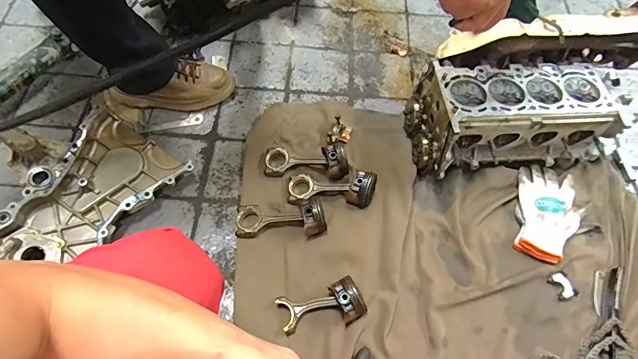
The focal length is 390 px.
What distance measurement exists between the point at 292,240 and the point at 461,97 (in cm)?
41.4

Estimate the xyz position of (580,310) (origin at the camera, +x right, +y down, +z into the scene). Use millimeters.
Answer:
(469, 236, 712)

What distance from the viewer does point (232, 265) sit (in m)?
0.724

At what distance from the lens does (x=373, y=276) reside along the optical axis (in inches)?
28.41

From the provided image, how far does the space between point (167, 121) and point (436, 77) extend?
0.572m

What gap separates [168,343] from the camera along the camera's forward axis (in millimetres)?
317

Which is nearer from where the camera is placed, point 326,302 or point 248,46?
point 326,302

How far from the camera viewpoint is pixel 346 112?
2.942 ft

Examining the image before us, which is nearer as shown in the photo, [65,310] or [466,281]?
[65,310]

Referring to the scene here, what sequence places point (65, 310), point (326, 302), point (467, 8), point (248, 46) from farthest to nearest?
point (248, 46)
point (326, 302)
point (467, 8)
point (65, 310)

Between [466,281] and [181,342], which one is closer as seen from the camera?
[181,342]

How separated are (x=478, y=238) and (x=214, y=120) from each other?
60.5 cm

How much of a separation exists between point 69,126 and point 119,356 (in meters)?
0.690

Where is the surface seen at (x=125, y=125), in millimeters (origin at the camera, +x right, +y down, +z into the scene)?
(-407, -114, 815)

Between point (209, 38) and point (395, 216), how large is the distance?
63.4cm

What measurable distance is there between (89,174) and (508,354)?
0.832m

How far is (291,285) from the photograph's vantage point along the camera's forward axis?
0.708 meters

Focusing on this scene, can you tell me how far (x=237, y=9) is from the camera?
3.189ft

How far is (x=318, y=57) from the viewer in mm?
960

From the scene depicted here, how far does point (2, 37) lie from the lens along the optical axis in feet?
3.067

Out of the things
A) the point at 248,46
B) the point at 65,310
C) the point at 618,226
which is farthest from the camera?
the point at 248,46

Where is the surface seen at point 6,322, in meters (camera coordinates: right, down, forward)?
(-0.197, 0.090, 0.241)

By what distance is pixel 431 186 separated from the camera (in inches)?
32.16
